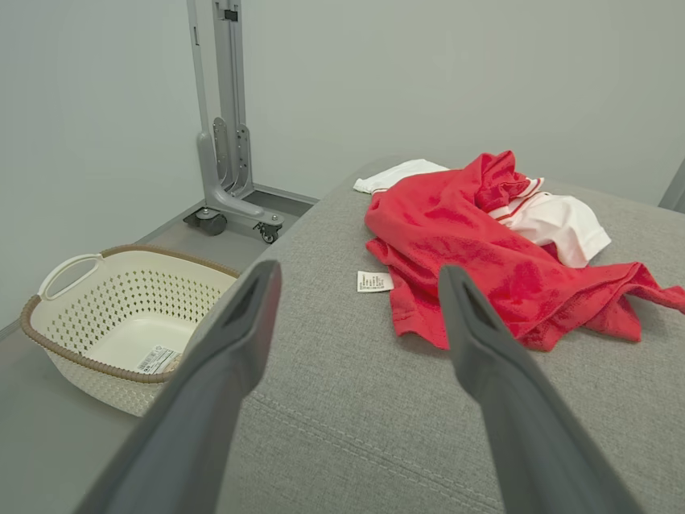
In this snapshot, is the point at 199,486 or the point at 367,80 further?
the point at 367,80

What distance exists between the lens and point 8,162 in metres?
0.575

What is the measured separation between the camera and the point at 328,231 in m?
0.407

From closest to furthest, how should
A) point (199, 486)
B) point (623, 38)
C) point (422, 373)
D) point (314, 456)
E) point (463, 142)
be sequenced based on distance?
point (199, 486)
point (314, 456)
point (422, 373)
point (623, 38)
point (463, 142)

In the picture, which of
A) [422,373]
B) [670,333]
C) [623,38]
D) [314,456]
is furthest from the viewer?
[623,38]

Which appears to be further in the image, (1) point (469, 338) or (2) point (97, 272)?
(2) point (97, 272)

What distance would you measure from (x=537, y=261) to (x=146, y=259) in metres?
0.647

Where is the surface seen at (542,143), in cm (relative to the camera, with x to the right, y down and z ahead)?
(40.1, -22.8, 77.7)

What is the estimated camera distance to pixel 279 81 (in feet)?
3.006

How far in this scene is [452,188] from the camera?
15.54 inches

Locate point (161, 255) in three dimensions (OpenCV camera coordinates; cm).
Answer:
(-32.6, -0.2, 70.1)

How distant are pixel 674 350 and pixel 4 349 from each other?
953 millimetres

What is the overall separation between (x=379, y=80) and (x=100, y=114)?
21.48 inches

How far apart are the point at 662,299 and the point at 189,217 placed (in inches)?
38.34

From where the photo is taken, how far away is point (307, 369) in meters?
0.273

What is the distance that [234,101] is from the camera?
0.951 metres

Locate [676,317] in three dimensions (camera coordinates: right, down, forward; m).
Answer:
(0.272, 0.049, 0.310)

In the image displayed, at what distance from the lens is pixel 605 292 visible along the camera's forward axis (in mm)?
284

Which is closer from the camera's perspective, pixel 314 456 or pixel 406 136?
pixel 314 456

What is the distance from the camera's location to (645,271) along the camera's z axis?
1.031 ft

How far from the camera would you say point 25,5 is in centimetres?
52.5

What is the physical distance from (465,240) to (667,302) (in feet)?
0.485

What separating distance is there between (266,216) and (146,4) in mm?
486
